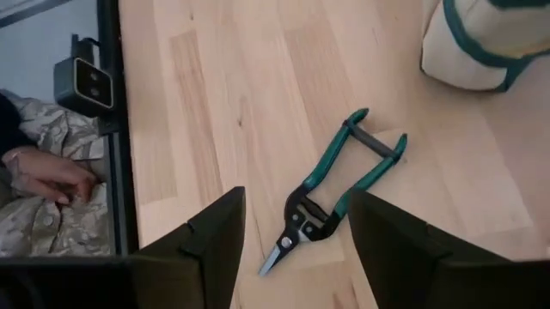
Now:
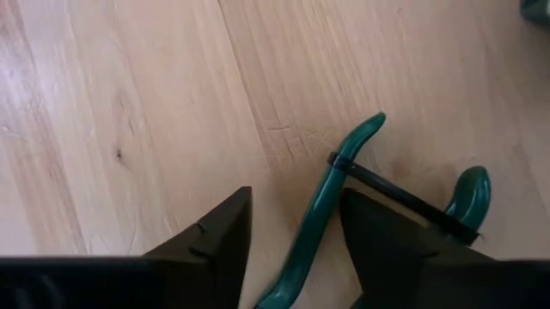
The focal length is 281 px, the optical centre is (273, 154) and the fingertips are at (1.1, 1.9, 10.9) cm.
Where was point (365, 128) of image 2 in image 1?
[359, 113]
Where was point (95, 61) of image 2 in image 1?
[233, 83]
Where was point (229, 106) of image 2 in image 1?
[293, 100]
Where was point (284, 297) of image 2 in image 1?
[312, 182]
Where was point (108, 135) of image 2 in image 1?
[235, 115]
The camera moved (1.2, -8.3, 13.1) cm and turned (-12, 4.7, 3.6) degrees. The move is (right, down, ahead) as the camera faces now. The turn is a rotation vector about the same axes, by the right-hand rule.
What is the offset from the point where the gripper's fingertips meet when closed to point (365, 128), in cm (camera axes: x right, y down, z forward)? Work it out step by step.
Match in image 1: (359, 113)
Lens distortion: small
Without the rotation = (359, 113) rotated by (12, -4.7, -3.6) degrees = (334, 47)
Shift in y = 47 − 128 = -81 px
Pixels from centre = 47 − 154 = -107 px
Depth = (focal length × move down − pixels from centre × move ahead) / shift = (281 × (-8.3) − (-107) × 13.1) / (-81) = (-2332.3 − (-1401.7)) / (-81) = -930.6 / (-81) = 11.5 cm
Right of the camera = (x − centre x) × depth / focal length = (365 − 273) × 11.5 / 281 = 3.8 cm
Down from the camera = (y − centre y) × depth / focal length = (128 − 154) × 11.5 / 281 = -1.1 cm
From the fingertips = (right, down, depth) − fingertips = (3.8, -1.1, 11.5) − (1.1, 1.9, 10.9) = (2.7, -3.0, 0.6) cm
Between the fingers? no
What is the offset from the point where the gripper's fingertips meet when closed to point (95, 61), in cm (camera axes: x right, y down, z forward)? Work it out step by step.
Match in image 1: (233, 83)
Lens distortion: small
Without the rotation = (233, 83) rotated by (12, -4.7, -3.6) degrees = (198, 18)
Shift in x = 198 − 95 = 103 px
Pixels from centre = 198 − 273 = -75 px
Depth = (focal length × move right − pixels from centre × move ahead) / shift = (281 × 1.2 − (-75) × 13.1) / 103 = (337.2 − (-982.5)) / 103 = 1319.7 / 103 = 12.8 cm
Right of the camera = (x − centre x) × depth / focal length = (95 − 273) × 12.8 / 281 = -8.1 cm
Down from the camera = (y − centre y) × depth / focal length = (61 − 154) × 12.8 / 281 = -4.2 cm
From the fingertips = (right, down, depth) − fingertips = (-8.1, -4.2, 12.8) − (1.1, 1.9, 10.9) = (-9.2, -6.1, 1.9) cm
Between the fingers? no
